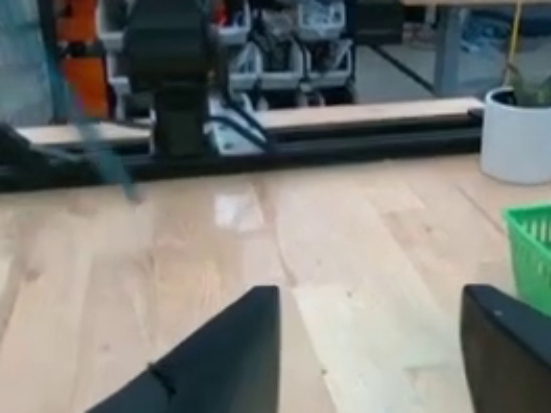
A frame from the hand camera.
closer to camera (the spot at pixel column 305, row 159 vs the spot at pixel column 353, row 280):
The spot at pixel column 353, row 280.
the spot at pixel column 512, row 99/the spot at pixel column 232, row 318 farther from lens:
The spot at pixel column 512, row 99.
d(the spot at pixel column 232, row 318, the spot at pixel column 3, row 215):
538 millimetres.
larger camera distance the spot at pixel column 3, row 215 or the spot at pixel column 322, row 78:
The spot at pixel column 322, row 78.
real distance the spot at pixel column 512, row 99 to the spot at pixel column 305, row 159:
205 millimetres.
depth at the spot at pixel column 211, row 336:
84 millimetres.
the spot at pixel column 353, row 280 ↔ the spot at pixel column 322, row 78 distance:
1885 millimetres.
